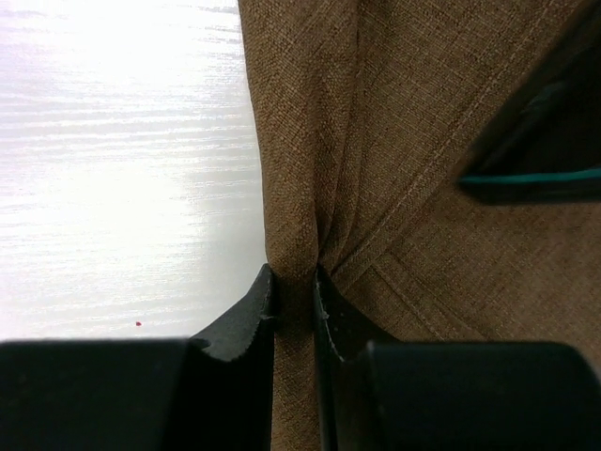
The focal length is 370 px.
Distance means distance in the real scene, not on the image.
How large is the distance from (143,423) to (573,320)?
214 mm

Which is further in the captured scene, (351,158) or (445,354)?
(351,158)

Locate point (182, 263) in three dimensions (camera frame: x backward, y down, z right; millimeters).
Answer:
(-148, 15, -47)

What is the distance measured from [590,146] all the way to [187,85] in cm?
12.6

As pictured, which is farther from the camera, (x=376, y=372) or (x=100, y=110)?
(x=100, y=110)

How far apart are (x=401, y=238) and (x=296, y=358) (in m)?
0.066

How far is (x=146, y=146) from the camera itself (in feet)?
0.449

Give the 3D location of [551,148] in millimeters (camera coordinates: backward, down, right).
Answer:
(-96, -20, 67)

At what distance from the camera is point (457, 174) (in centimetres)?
15.2

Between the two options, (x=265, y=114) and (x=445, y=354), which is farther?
(x=265, y=114)

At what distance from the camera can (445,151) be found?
0.148m

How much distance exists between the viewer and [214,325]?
0.307 feet

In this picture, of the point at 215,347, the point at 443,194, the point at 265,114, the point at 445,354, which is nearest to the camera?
the point at 445,354

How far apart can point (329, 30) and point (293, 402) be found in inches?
5.59

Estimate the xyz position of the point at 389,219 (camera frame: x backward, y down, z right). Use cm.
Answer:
(-15.1, -0.3, 3.7)

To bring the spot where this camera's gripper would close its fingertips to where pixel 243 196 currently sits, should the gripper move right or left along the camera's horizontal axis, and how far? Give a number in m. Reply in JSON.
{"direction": "left", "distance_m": 0.020}

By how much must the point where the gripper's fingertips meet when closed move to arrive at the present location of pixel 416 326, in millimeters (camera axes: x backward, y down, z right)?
(-20, 25, 56)

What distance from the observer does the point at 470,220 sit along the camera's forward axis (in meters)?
0.161

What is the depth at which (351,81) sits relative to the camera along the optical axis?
13.1cm

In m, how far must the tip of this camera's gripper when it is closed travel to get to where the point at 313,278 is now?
0.013

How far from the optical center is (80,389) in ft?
0.104

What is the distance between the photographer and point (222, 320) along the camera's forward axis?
3.82 inches

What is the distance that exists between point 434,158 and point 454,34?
0.154ft

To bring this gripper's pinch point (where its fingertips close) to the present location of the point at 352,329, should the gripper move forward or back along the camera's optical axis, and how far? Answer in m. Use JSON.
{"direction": "back", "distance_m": 0.059}

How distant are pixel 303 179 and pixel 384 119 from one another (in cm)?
4.3

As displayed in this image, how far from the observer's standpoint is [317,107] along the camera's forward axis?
0.130m

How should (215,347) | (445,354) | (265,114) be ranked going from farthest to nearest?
(265,114)
(215,347)
(445,354)
